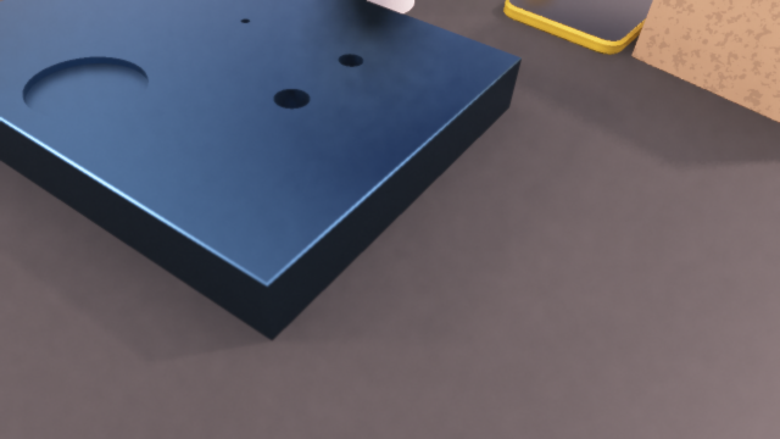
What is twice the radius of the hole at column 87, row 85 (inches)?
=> 1.8 inches
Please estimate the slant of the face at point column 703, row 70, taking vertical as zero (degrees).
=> 0°
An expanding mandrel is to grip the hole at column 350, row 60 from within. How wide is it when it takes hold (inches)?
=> 0.4 inches
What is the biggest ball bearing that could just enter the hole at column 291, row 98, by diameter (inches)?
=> 0.6 inches
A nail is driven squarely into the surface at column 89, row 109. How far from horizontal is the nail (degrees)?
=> 90°
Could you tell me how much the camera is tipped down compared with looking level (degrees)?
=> 43°
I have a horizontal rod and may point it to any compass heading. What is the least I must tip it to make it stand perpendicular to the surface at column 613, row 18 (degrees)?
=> 90°
